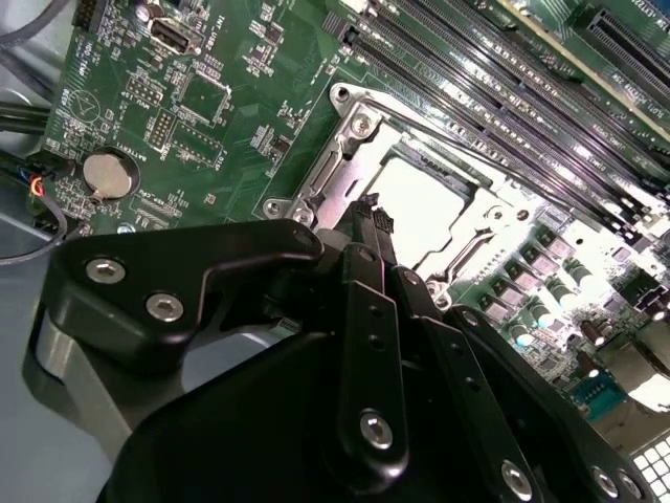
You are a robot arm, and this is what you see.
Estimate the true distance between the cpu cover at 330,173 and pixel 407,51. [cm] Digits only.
5.3
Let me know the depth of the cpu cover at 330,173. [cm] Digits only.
16.8
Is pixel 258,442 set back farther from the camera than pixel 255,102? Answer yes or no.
No.
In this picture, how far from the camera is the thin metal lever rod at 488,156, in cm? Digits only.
17.0
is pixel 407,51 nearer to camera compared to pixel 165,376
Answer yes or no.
No.
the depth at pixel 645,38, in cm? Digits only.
14.8
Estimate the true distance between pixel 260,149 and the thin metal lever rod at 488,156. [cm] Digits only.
9.4
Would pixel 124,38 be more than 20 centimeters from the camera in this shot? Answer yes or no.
No.
